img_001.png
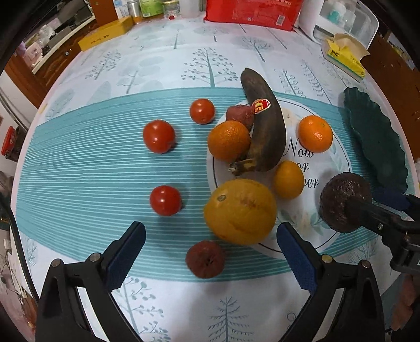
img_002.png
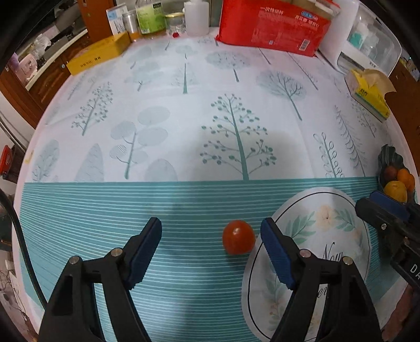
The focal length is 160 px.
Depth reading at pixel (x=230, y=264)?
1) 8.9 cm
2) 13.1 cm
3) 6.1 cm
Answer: 2
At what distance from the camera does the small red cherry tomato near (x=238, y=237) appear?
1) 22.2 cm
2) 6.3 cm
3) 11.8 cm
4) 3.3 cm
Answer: 3
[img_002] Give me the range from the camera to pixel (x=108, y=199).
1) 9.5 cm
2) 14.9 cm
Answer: 2
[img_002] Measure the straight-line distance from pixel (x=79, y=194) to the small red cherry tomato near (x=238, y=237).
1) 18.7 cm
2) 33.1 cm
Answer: 1
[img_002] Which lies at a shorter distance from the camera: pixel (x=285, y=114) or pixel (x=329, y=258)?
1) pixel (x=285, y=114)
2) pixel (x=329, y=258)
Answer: 2
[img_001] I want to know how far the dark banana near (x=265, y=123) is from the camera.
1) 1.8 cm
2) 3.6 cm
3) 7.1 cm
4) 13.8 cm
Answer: 4
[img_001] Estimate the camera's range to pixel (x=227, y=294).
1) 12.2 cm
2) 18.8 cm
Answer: 1
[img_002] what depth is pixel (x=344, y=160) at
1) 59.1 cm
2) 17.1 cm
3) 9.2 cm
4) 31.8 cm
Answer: 2
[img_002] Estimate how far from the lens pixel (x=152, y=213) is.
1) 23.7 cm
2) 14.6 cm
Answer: 2
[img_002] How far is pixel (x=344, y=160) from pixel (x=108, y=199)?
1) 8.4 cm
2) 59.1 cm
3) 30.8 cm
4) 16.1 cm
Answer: 3
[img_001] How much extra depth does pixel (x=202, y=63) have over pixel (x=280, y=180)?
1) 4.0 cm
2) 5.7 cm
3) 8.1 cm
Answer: 3
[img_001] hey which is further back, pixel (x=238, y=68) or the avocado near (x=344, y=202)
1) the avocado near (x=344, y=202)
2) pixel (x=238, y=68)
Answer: 2
